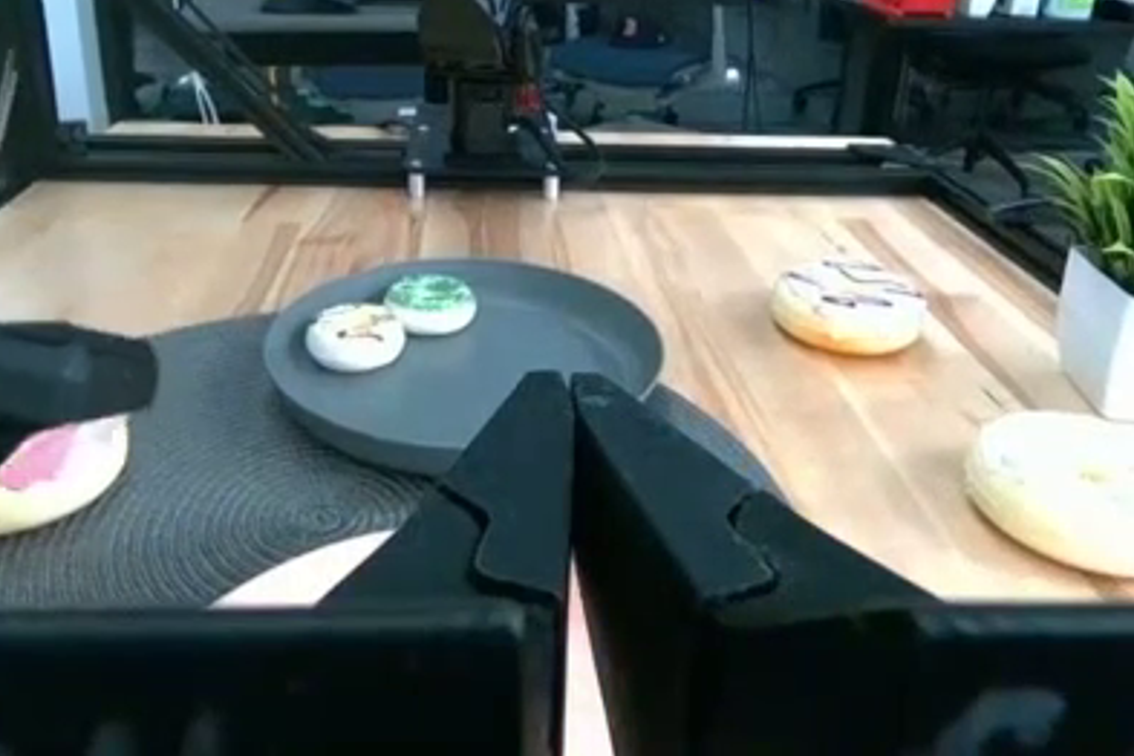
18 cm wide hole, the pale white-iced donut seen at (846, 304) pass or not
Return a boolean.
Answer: true
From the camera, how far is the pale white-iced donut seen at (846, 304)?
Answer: 50.9 cm
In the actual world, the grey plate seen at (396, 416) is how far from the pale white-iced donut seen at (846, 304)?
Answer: 25.5 cm
